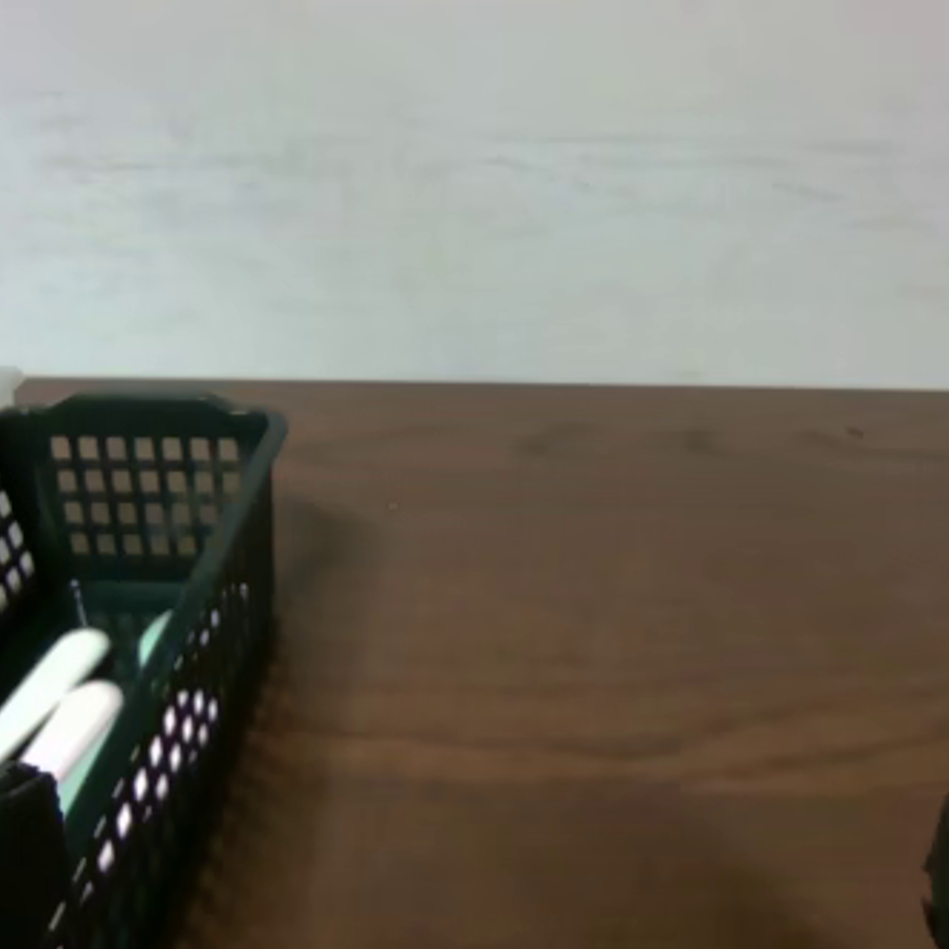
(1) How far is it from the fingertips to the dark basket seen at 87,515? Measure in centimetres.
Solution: 35.1
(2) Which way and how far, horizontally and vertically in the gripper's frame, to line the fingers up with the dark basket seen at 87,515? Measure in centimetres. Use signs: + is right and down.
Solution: (-17.5, 9.6)
